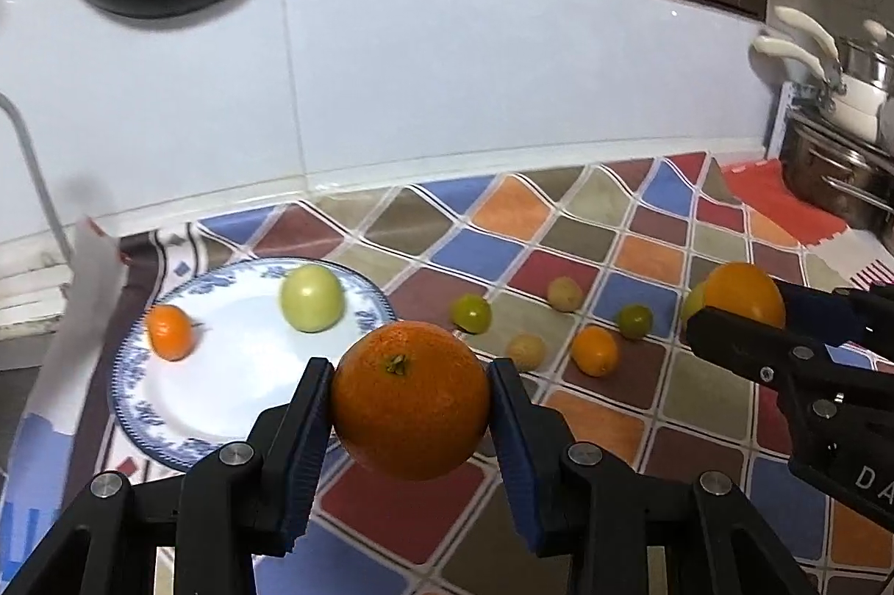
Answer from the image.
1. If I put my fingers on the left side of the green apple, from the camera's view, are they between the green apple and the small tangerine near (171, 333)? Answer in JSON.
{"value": "yes"}
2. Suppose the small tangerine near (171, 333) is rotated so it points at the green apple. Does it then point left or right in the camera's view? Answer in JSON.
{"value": "right"}
